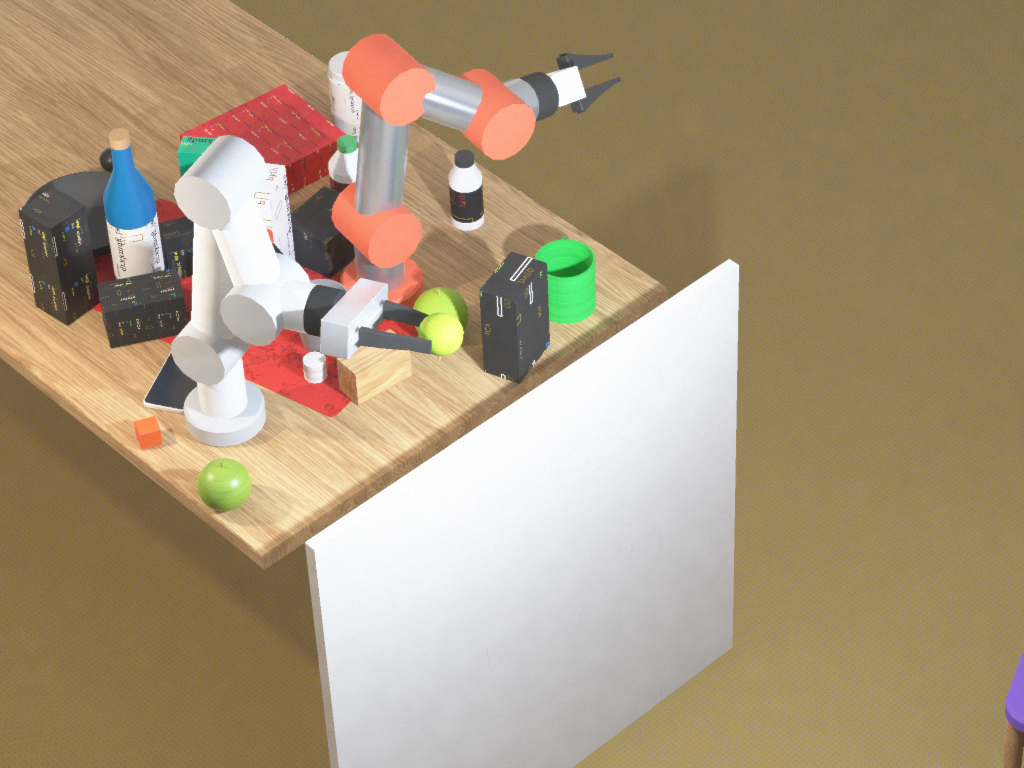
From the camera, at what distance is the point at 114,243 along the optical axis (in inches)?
188.50

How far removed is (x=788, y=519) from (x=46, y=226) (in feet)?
4.820

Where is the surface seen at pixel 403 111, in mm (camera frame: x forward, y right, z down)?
(4584, -156, -392)

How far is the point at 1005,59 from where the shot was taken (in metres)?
6.392

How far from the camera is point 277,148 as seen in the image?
503.2cm

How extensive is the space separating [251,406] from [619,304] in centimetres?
59.3

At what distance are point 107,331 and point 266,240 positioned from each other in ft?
1.681

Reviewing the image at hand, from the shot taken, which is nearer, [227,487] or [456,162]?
[227,487]

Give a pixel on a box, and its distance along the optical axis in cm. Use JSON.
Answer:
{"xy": [515, 317], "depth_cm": 461.1}

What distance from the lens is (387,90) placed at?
14.899 ft

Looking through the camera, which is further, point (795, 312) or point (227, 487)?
point (795, 312)

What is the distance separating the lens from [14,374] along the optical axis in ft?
19.071

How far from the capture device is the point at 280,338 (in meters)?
4.791

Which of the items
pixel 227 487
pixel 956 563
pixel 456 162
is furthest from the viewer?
pixel 956 563

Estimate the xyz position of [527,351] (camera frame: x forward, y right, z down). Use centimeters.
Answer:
(468.9, 2.3, -4.8)

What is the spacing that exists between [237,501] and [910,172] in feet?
6.862

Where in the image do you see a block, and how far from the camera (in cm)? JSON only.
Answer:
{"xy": [148, 432], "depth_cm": 460.8}

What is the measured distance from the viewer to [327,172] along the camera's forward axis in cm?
506.8

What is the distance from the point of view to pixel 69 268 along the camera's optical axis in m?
4.771
